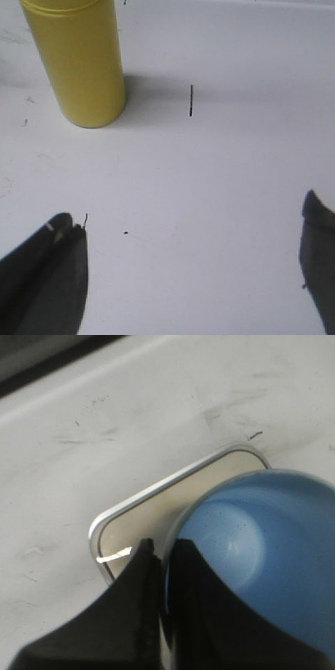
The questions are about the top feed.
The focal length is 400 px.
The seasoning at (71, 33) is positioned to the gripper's left.
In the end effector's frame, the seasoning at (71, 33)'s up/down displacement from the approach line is 4 cm up.
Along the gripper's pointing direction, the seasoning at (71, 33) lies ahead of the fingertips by 17 cm.
